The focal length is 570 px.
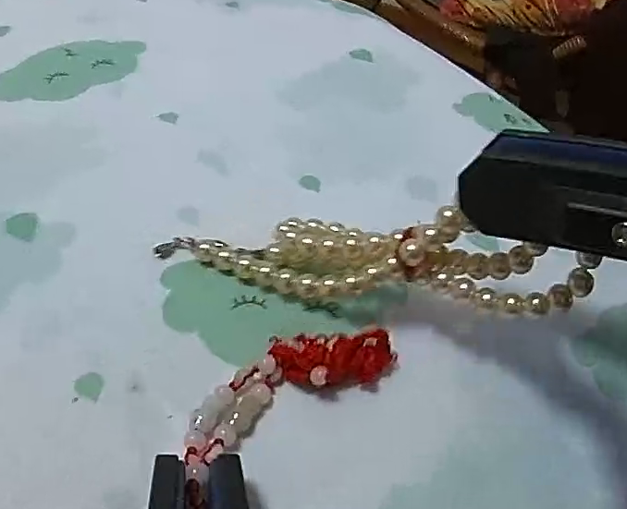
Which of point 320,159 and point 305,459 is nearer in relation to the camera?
point 305,459

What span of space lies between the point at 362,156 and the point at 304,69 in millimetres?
62

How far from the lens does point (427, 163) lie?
0.216m

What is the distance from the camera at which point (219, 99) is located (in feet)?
0.743

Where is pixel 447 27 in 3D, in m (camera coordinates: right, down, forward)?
(0.240, -0.385, 0.899)

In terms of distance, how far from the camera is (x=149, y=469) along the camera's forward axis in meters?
0.121

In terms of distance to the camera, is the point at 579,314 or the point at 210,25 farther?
the point at 210,25

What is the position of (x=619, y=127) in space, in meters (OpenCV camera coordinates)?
(0.504, -0.216, 0.815)

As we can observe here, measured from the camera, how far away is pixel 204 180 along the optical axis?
19.3 centimetres

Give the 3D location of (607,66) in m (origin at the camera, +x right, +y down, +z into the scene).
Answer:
(0.469, -0.299, 0.770)

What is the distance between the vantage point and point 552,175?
0.112 meters

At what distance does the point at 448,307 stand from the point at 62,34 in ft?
0.715

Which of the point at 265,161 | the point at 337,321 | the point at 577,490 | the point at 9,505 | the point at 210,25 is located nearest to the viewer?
the point at 9,505

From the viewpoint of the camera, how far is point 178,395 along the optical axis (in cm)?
13.6

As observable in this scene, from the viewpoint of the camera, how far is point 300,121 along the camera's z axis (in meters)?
0.223

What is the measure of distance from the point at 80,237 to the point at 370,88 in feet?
0.472

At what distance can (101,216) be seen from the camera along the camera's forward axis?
6.81 inches

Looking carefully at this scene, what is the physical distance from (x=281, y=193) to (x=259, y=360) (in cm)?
6.8

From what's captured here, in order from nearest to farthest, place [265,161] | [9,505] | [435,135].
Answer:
[9,505] < [265,161] < [435,135]

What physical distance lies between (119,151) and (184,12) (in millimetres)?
121

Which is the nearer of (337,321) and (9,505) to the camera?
(9,505)

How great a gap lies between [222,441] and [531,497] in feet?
0.262

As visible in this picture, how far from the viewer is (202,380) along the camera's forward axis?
0.460ft
